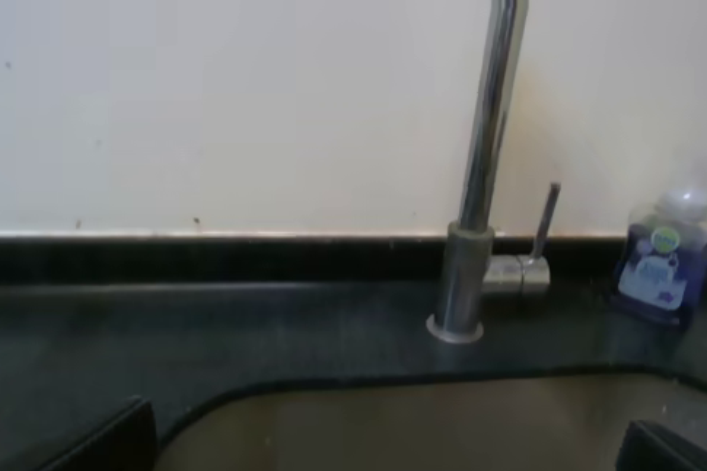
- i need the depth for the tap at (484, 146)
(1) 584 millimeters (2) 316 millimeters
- 2
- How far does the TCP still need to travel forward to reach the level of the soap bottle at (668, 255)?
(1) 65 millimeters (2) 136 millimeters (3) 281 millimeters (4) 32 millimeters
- 3
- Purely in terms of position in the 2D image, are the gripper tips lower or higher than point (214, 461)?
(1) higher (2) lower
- 1
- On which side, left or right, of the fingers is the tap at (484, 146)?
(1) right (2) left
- 1
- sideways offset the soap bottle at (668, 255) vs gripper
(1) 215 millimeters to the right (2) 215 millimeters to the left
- 1
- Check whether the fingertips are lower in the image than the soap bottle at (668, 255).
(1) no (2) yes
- 2
